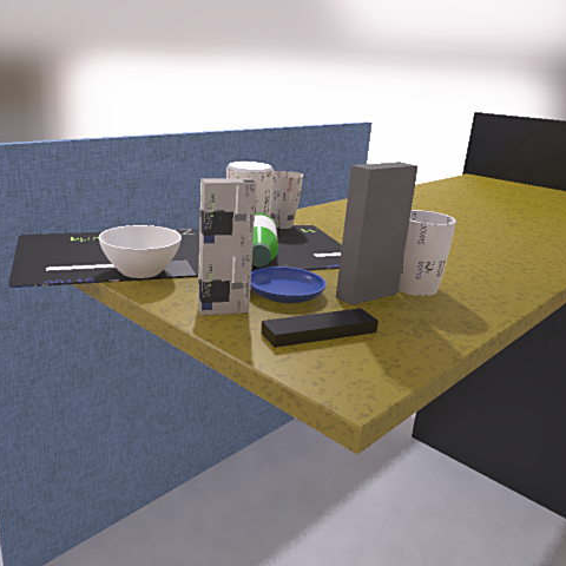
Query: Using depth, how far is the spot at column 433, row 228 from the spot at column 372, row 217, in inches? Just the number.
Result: 4
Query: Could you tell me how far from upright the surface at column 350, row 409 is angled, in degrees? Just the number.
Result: 90
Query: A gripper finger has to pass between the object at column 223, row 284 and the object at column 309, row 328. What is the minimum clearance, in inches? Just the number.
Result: 2
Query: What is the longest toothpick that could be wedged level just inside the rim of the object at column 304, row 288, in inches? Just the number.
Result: 4
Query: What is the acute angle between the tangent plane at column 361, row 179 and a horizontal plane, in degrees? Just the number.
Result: 90
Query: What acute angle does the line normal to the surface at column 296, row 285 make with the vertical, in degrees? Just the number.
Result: 1
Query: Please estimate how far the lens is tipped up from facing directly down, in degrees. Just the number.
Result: 69
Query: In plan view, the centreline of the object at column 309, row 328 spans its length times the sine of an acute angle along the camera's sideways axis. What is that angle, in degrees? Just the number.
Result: 63
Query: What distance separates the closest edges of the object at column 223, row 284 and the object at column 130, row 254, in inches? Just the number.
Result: 3
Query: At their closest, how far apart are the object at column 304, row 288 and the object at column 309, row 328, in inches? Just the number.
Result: 2
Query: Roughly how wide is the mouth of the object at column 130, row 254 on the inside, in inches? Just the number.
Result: 4
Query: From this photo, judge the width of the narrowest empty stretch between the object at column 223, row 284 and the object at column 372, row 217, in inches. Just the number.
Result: 5
